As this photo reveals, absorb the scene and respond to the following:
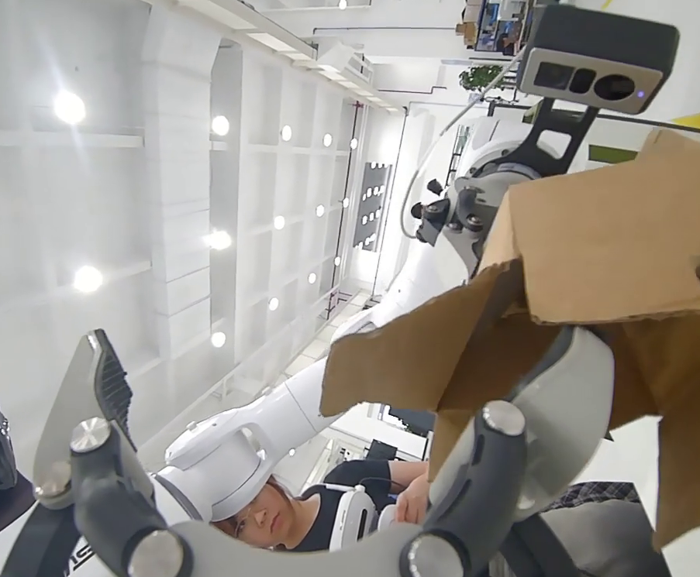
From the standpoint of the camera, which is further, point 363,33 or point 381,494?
point 363,33

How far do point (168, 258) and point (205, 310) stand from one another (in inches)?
37.85

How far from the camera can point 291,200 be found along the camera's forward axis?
6537 mm

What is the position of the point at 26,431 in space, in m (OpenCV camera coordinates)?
(-3.684, 1.614, 3.662)

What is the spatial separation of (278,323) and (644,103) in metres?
6.829

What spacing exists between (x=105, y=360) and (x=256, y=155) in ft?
19.760

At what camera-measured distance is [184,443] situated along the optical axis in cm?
48.2

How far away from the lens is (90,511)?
0.189ft

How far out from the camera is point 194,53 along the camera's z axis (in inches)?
169.38

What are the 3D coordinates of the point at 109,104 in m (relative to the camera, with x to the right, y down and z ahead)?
(-2.727, -2.092, 3.924)

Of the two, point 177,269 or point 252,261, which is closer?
point 177,269

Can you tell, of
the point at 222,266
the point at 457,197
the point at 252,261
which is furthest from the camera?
the point at 252,261

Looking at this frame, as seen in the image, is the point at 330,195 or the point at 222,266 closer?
the point at 222,266

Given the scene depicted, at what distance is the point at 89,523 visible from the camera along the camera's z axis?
0.056 m

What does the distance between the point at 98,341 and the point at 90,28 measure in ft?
17.134

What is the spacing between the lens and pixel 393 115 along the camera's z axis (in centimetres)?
732.5

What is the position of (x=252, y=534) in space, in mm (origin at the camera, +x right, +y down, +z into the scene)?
(-220, 546, 770)

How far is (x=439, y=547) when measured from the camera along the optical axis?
0.194ft

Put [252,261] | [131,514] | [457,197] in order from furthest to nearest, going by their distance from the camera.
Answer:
[252,261]
[457,197]
[131,514]

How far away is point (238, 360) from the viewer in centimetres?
595.6

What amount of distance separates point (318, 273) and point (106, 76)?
467.2 centimetres

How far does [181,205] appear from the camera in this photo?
4.488 metres
